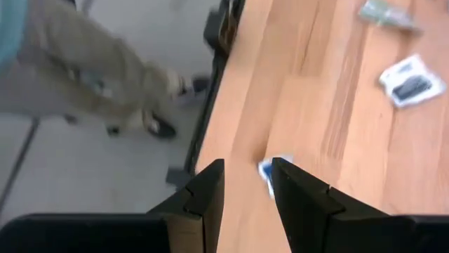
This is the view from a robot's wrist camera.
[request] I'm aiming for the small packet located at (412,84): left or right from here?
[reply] The small packet located at (412,84) lies to the gripper's right.
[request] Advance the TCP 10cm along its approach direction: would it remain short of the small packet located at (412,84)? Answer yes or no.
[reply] yes
